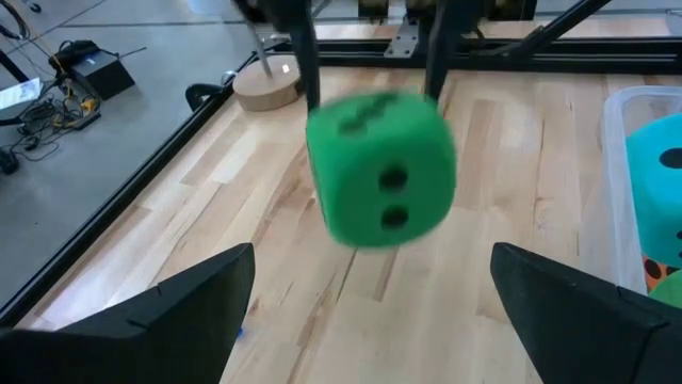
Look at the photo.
- The point at (314, 98) — depth? Give it in centimeters.
= 22.0
- The point at (44, 52) — depth? Give it in centimeters.
= 339.1
- The point at (545, 251) — depth? Give it in centimeters.
= 34.7
- The point at (594, 233) — depth? Give it in centimeters.
= 34.9
- The point at (561, 65) — depth? Give it in centimeters.
= 53.2
- The point at (63, 258) — depth? Give it in centimeters.
= 44.4
- Work out how far the point at (558, 122) is from the camera's viewpoint. Give it in centimeters.
= 46.6
